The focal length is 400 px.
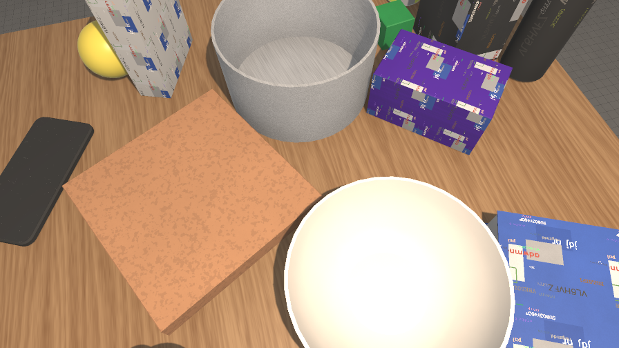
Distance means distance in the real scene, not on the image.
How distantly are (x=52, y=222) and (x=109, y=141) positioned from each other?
0.103 meters

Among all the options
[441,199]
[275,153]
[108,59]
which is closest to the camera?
[441,199]

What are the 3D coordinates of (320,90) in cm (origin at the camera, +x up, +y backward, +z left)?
(7.8, -37.3, -1.1)

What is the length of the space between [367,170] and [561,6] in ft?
0.807

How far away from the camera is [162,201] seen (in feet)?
1.280

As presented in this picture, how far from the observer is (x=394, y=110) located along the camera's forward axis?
1.436 ft

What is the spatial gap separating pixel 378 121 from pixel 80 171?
1.091ft

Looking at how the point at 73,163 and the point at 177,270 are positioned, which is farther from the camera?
the point at 73,163

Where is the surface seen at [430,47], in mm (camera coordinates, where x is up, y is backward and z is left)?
(134, -424, -127)

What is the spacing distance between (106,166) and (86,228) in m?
0.066

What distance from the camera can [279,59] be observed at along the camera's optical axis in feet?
1.654

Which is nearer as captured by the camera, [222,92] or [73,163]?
[73,163]

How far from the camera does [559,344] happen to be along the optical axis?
31.6 centimetres

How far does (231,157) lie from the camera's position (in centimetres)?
41.3

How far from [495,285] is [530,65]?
10.66 inches

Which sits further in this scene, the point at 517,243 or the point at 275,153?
the point at 275,153

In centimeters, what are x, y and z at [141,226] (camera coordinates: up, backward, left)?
(-4.9, -37.9, 15.8)

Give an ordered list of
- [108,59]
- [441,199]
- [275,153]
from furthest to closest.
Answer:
[108,59]
[275,153]
[441,199]

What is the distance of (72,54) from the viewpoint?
519 millimetres

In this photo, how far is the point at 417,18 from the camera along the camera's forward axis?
0.511 meters

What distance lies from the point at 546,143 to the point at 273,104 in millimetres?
302

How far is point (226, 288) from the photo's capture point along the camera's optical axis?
37.2cm

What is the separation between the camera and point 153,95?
1.578 ft
